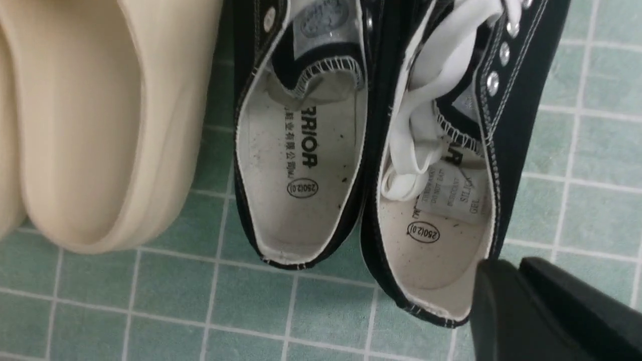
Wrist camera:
What is the true 3D distance from the point at <198, 48> to the point at <96, 185>? In centimeters, please. Number only.
Answer:
10.0
What's the range from the camera to the point at <96, 185>? In centimeters, please. Number only.
Answer:
26.0
Give me the direct distance from the point at <459, 192> to the point at <441, 19>. In centimeters, please. Number only.
Answer:
9.2
how about the point at <441, 19>, is it farther than 9 cm from the camera
Answer:
Yes
Work out how far the point at <46, 196> is from the camera's viewpoint. In centimeters, please. Number only.
Answer:
25.0
